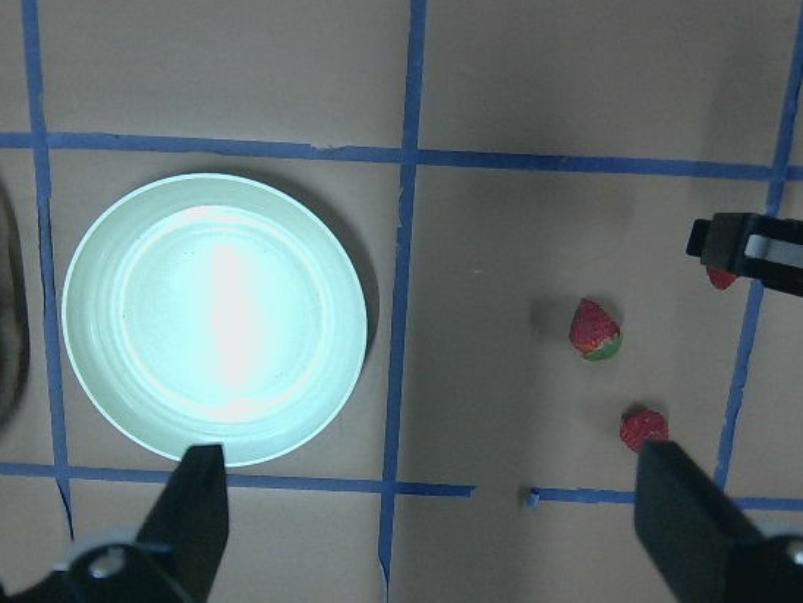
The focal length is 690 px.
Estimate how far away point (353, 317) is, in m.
0.450
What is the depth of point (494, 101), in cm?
43.1
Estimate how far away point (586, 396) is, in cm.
48.0
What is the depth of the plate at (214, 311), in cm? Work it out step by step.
Real size ≈ 19.7 cm
Edge pixels: (64, 299), (365, 337)
Apparent size = √((365 − 64)² + (337 − 299)²) = 303 px
Distance = focal length × real size ÷ apparent size = 690 × 19.7 ÷ 303 = 44.9 cm
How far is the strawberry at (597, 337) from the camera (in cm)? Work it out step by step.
Real size ≈ 3.7 cm
Edge pixels: (575, 312), (613, 355)
Apparent size = √((613 − 575)² + (355 − 312)²) = 57 px
Distance = focal length × real size ÷ apparent size = 690 × 3.7 ÷ 57 = 44.8 cm
